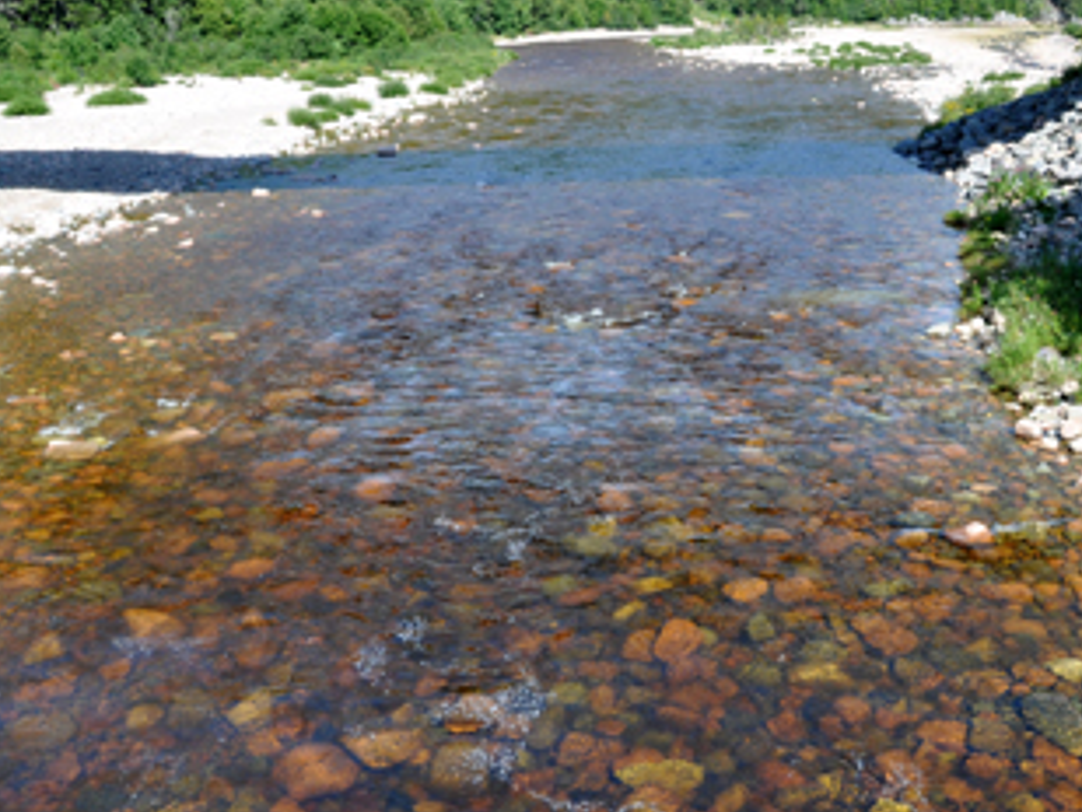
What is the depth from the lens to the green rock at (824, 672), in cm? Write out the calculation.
Opposite edges: (788, 676), (850, 677)
True size across the line of sight ≈ 34.8 cm
Size in the image = √((850 − 788)² + (677 − 676)²) = 62 px
Focal length ≈ 1060 px
Depth = focal length × true size ÷ size in the image = 1060 × 34.8 ÷ 62 = 595.0 cm
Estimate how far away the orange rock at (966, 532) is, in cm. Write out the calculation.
Opposite edges: (945, 538), (991, 529)
True size across the line of sight ≈ 32.8 cm
Size in the image = √((991 − 945)² + (538 − 529)²) = 47 px
Depth = focal length × true size ÷ size in the image = 1060 × 32.8 ÷ 47 = 739.7 cm
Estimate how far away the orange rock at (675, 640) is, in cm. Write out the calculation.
Opposite edges: (654, 640), (702, 640)
True size across the line of sight ≈ 28.3 cm
Size in the image = 702 − 654 = 48 px
Depth = focal length × true size ÷ size in the image = 1060 × 28.3 ÷ 48 = 625.0 cm
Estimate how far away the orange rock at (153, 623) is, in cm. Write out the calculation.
Opposite edges: (126, 623), (181, 623)
True size across the line of sight ≈ 34.1 cm
Size in the image = 181 − 126 = 55 px
Depth = focal length × true size ÷ size in the image = 1060 × 34.1 ÷ 55 = 657.2 cm
